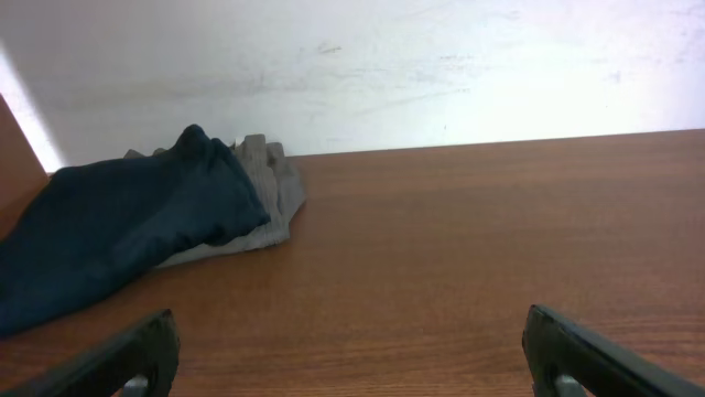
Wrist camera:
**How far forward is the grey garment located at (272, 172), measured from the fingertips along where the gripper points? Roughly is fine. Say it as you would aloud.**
four hundred three millimetres

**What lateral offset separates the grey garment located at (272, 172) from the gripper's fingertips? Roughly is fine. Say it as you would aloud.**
one hundred sixteen millimetres left

